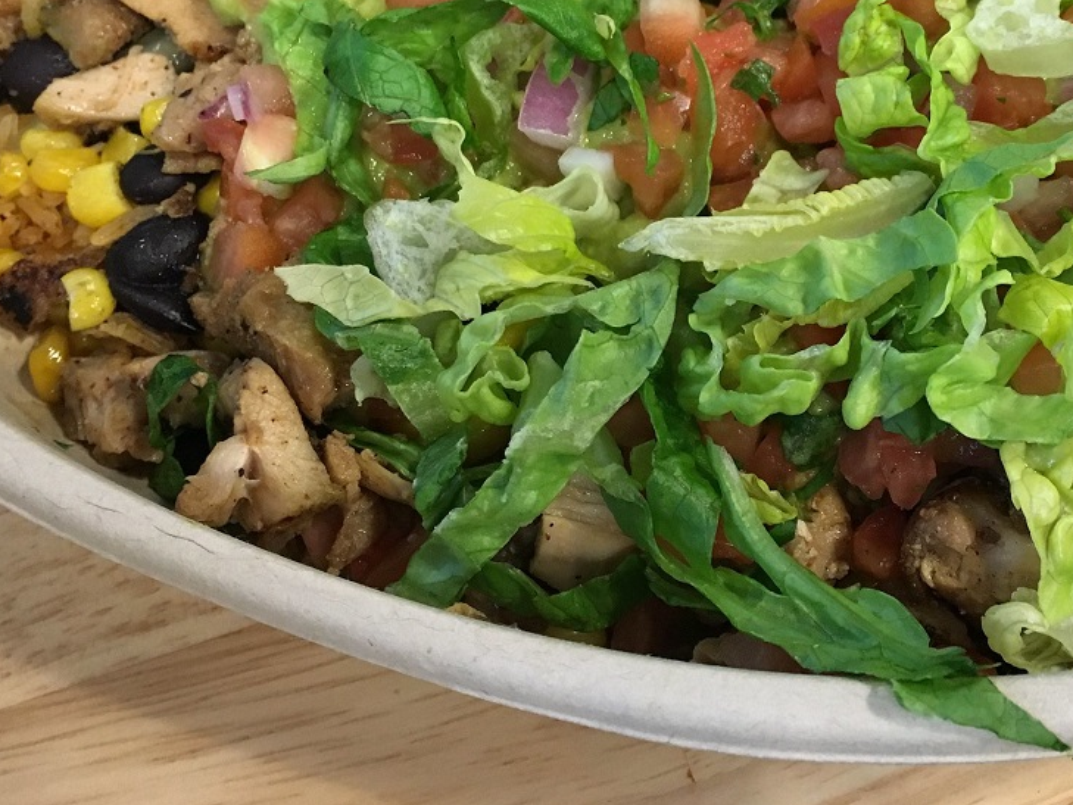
Depth reading at the black bean seen at 156,270?
21.2 cm

Which has the larger distance to the camera, pixel 950,387 or pixel 31,125?
pixel 31,125

What's the depth of the grilled chicken piece seen at 258,458 in this frame?
19.1 cm

What's the z-distance of pixel 459,505 from the camera?
18.8 cm

Please tell me the depth of pixel 565,298 as seen from the camera.
18.9 cm

Could you work out the distance between the black bean seen at 156,270 and the grilled chicken piece seen at 258,458?
3.4 cm

